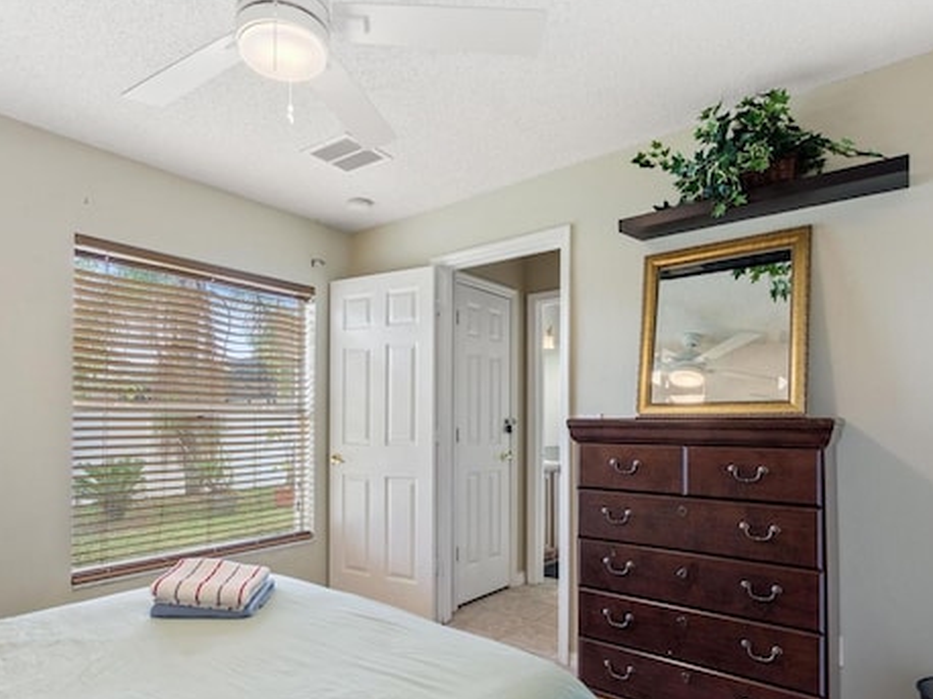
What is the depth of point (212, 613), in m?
1.731
